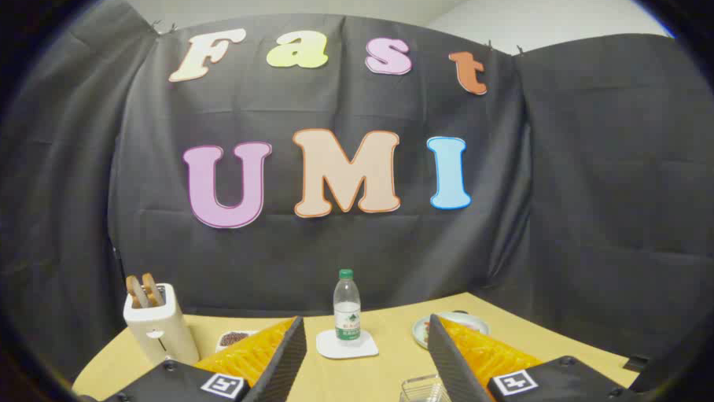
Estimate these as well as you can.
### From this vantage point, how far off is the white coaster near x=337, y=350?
approximately 50.1 cm

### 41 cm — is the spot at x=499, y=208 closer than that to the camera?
no

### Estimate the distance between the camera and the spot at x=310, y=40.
approximately 77.9 cm

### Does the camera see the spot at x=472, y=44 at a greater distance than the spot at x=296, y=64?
yes

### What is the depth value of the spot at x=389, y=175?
approximately 84.1 cm

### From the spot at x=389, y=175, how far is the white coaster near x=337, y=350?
approximately 61.9 cm

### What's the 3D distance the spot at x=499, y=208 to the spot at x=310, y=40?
approximately 104.9 cm

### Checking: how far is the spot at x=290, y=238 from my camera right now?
approximately 78.0 cm

